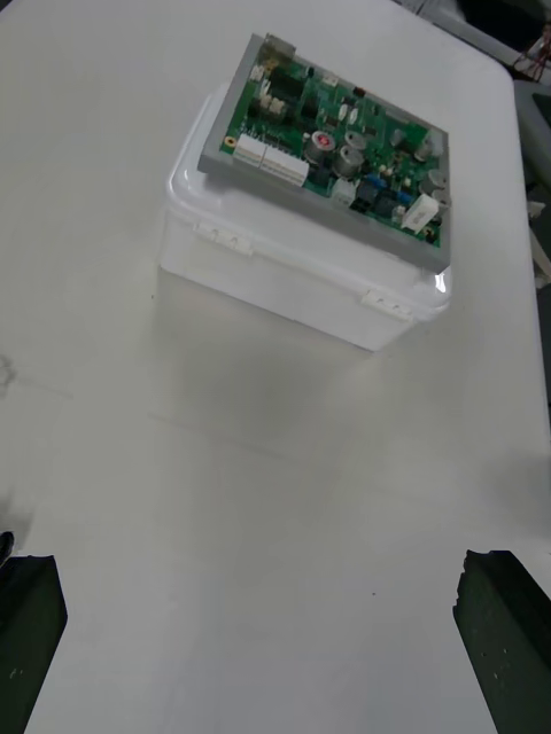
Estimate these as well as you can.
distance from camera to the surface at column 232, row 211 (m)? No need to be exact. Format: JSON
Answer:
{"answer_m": 0.33}
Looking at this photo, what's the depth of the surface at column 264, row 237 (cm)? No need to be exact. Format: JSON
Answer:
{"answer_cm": 34}
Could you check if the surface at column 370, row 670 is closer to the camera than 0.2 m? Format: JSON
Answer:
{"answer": false}
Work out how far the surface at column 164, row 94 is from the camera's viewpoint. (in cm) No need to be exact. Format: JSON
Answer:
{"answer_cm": 51}
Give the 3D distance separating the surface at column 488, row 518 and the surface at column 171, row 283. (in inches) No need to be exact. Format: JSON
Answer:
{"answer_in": 15}
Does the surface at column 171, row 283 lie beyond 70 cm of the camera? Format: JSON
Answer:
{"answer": false}
